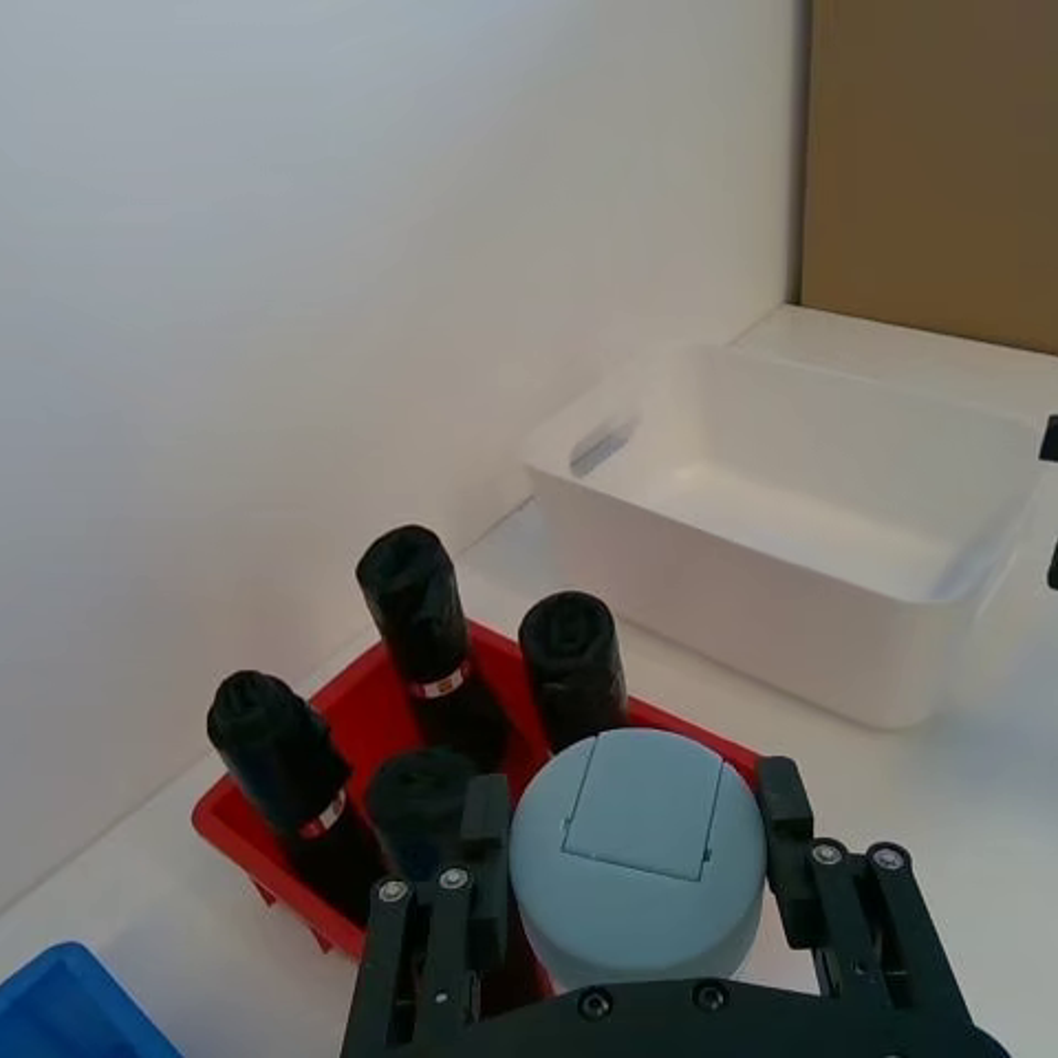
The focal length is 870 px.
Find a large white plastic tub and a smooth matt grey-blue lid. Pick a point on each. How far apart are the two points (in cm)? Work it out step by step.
Large white plastic tub: at (728, 583), depth ~ 50.1 cm
Smooth matt grey-blue lid: at (638, 847), depth ~ 16.8 cm
Gap across the image ~ 7.2 cm
Depth gap = 50.1 - 16.8 = 33.3 cm
Straight-line distance = sqrt(gap across the image**2 + depth gap**2) = sqrt(7.2**2 + 33.3**2) = 34.1 cm
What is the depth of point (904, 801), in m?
0.475
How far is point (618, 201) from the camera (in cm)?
71.6
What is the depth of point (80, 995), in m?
0.374
